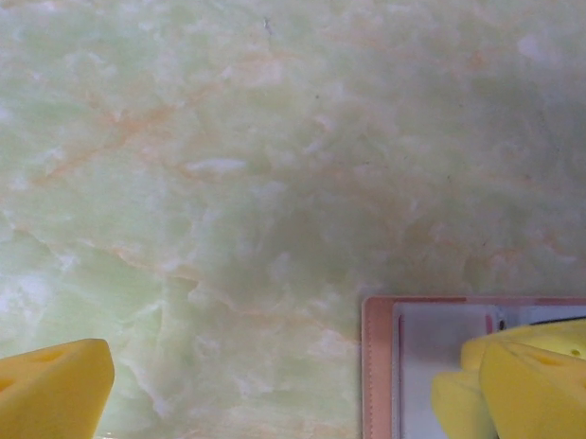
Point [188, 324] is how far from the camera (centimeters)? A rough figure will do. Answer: Approximately 18 cm.
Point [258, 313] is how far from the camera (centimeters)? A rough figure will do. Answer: Approximately 19 cm.
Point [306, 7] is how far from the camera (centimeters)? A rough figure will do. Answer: Approximately 22 cm.
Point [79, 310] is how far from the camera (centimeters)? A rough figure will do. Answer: Approximately 17 cm.
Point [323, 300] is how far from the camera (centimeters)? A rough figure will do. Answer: Approximately 19 cm.
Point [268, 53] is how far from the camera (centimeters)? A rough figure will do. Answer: Approximately 21 cm.
